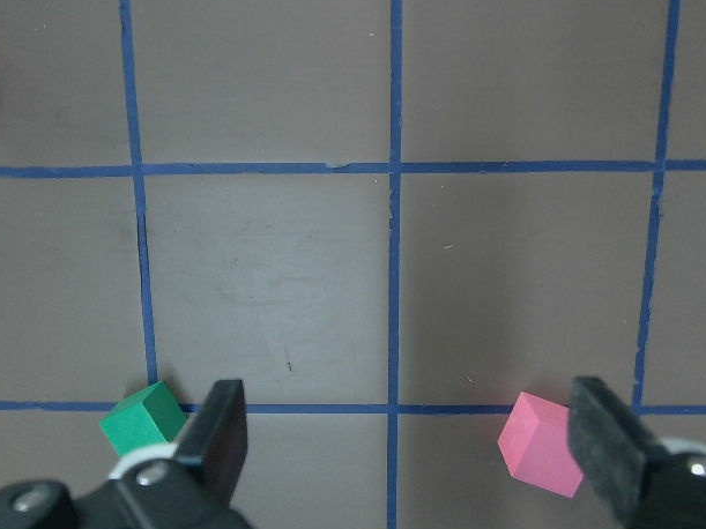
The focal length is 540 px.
Q: How far is the green cube seen at [143, 416] to the pink cube seen at [541, 445]?
A: Somewhere around 13.8 inches.
Q: Next, the distance between the spot at [545, 220] and the spot at [51, 490].
A: About 18.4 inches.
Q: Report the depth value at the green cube seen at [143, 416].
A: Approximately 19.3 inches.
Q: Could you tell me how far apart the spot at [161, 223] and the spot at [433, 117] really are?
A: Best guess: 10.7 inches.
Q: closest to cam between the spot at [51, 490] and the spot at [433, 117]?
A: The spot at [51, 490] is closer.
